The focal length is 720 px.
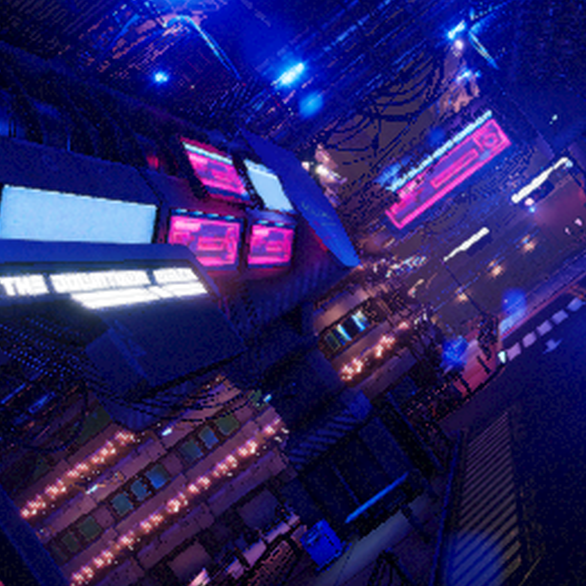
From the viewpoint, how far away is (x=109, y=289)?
7621 millimetres

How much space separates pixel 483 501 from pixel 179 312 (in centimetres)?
1274

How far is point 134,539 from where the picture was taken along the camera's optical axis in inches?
1729

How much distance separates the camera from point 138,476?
44.4 metres

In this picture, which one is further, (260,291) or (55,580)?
(260,291)

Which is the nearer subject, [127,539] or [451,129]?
[127,539]

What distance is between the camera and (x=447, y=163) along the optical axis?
61561mm

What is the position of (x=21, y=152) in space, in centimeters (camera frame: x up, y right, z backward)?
(212, -379, -1142)

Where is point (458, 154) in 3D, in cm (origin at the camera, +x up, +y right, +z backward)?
(1234, 1478, -6122)

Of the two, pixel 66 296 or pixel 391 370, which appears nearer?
pixel 66 296

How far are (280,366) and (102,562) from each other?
2390 cm

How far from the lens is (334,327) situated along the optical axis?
41491 millimetres

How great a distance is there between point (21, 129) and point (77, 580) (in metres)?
37.7

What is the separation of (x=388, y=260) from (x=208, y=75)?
122 feet

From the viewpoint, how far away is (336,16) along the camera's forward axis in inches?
1282

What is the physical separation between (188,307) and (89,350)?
1838 millimetres

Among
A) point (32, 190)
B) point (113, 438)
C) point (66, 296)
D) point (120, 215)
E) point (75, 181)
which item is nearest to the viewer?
point (66, 296)

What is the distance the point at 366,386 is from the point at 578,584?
97.6 feet

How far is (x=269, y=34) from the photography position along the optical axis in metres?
33.2

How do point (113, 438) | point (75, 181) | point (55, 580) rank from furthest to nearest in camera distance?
point (113, 438)
point (75, 181)
point (55, 580)

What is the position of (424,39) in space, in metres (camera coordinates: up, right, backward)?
(11.70, 6.12, -31.70)

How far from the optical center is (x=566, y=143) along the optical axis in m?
40.9

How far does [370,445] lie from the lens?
2467cm
